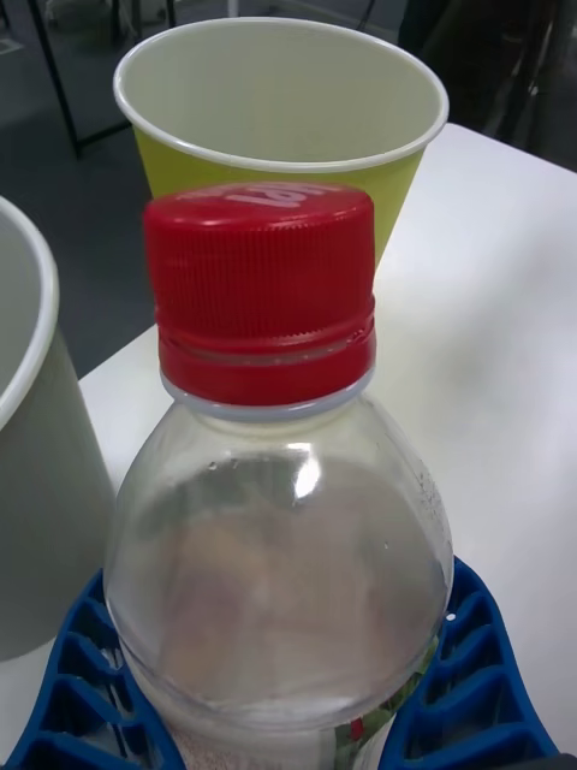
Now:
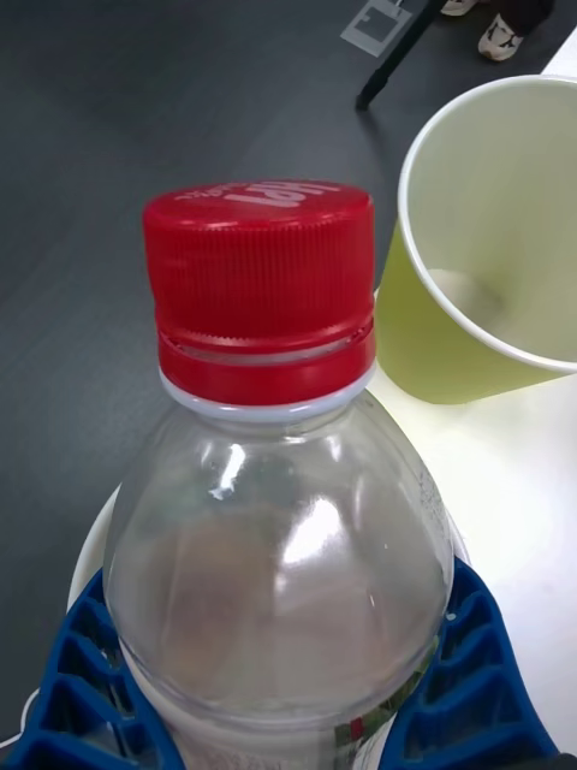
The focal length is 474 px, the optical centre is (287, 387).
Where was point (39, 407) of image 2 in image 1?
out of view
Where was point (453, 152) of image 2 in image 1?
[224, 80]
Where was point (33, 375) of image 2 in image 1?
out of view
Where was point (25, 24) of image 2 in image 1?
[21, 181]
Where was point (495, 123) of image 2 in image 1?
[262, 58]
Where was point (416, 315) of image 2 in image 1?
[154, 184]
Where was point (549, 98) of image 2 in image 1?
[304, 34]
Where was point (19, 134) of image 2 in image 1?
out of view
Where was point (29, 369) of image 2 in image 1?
out of view
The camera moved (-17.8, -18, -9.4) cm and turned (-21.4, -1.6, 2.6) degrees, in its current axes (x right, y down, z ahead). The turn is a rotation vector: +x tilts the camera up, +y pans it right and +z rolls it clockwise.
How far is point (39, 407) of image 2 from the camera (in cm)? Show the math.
Same point in image 1: out of view, so can't triangulate
Depth by eye ≈ 121.4 cm
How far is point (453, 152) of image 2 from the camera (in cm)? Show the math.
Same point in image 1: (224, 80)
Lens distortion: small
With the camera's turn undone = (224, 80) rotated by (21.4, 1.6, -2.6) degrees = (188, -265)
Disparity in y = -265 - 152 = -417 px
Pixels from centre = -265 - 387 = -652 px
Depth = (focal length * move down - pixels from centre * move ahead) / disparity = (474 * (-18) - (-652) * (-9.4)) / (-417) = (-8532 - 6128.8) / (-417) = -14660.8 / (-417) = 35.2 cm
